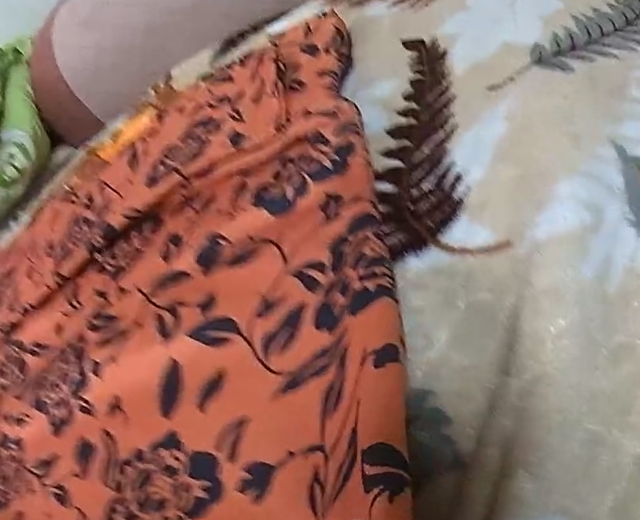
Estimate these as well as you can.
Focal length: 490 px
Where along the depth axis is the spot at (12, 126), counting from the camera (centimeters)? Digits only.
63.6

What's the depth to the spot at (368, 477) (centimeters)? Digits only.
13.9

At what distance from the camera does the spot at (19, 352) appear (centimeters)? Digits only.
39.6

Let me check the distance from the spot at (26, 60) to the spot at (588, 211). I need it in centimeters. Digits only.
90.4

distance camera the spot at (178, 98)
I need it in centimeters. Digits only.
49.9

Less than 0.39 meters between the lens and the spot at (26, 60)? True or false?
false

